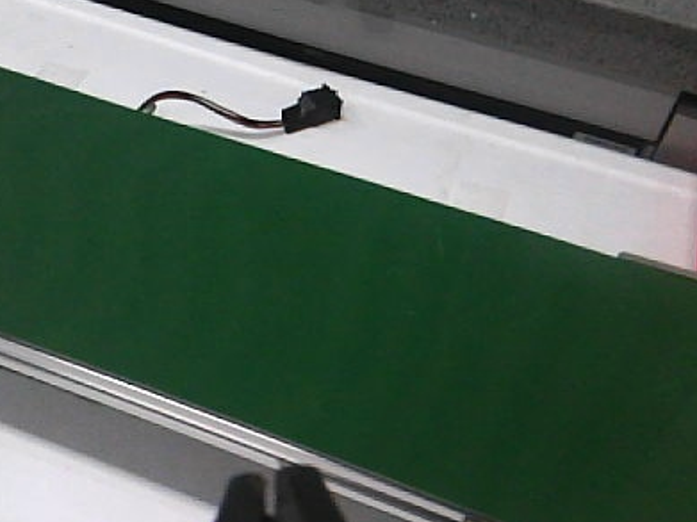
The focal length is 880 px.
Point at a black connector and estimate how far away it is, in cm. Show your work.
Pixel: (318, 107)
Opposite edges: (282, 117), (340, 100)
Size in the image = sqrt((340 - 282)^2 + (117 - 100)^2) = 60 px
Physical size: about 3.9 cm
Distance = focal length * physical size / size in the image = 880 * 3.9 / 60 = 57.2 cm
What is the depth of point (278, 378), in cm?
34.1
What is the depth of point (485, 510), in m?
0.311
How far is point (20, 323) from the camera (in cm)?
35.1
